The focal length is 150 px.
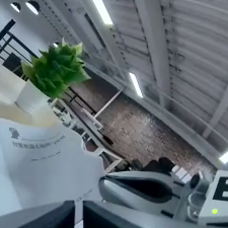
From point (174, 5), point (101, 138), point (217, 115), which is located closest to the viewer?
point (101, 138)

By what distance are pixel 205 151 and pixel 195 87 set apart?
1.946m

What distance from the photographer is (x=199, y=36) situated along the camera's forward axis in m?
2.263

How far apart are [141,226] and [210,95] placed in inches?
145.93

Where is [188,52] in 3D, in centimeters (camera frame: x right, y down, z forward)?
(139.4, -112.7, 270.3)

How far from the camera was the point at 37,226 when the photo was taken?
2.23 inches

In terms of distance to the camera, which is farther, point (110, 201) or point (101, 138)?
point (101, 138)

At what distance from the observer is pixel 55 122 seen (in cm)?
69.9

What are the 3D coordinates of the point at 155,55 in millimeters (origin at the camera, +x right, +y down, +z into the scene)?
(833, -1148, 2976)

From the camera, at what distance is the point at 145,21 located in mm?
2379

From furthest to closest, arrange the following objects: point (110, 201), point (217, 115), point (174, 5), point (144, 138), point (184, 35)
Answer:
point (144, 138)
point (217, 115)
point (184, 35)
point (174, 5)
point (110, 201)

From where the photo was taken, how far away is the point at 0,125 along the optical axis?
0.254 metres

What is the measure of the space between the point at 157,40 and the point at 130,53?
155.7cm

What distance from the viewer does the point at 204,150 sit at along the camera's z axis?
412.4 centimetres

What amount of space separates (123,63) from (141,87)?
955 mm

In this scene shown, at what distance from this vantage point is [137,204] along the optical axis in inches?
6.20

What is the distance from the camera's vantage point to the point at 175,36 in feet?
8.608

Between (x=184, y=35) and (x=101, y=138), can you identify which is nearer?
(x=101, y=138)

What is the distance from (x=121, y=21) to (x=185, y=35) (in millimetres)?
1543

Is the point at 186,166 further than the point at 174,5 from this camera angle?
Yes

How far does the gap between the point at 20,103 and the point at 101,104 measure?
13.442 ft

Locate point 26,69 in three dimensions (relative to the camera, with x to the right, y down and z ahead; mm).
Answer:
(-296, -162, 470)

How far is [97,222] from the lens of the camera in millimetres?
79
